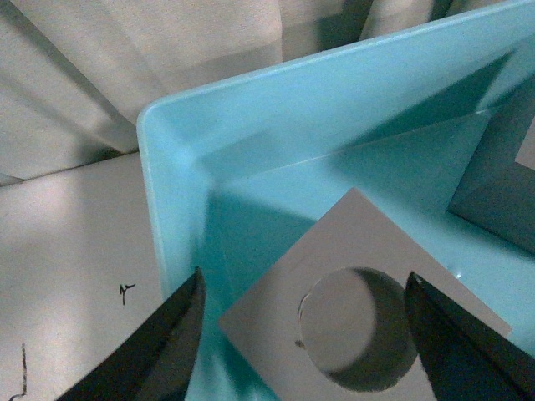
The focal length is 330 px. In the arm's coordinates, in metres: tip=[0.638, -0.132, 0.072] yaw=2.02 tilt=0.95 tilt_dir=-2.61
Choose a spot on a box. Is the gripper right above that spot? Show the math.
Box: at (249, 154)
Where the gripper would land: (296, 301)
Error right in the picture ≈ -0.031 m
Error up in the picture ≈ 0.104 m
Picture right, in the arm's axes = (cos(yaw), sin(yaw)) = (cos(2.02), sin(2.02)) = (-0.434, 0.901)
Picture up, in the arm's axes = (-sin(yaw), cos(yaw)) = (-0.901, -0.434)
Move = error right · picture right + error up · picture up = -0.031 · (-0.434, 0.901) + 0.104 · (-0.901, -0.434) = (-0.080, -0.073) m
New position = tip + move = (0.638, -0.132) + (-0.080, -0.073) = (0.558, -0.205) m
Distance to move = √((-0.080)² + (-0.073)²) = 0.108 m
Lined up (within 0.02 m)? 0.108 ≥ 0.02, so no
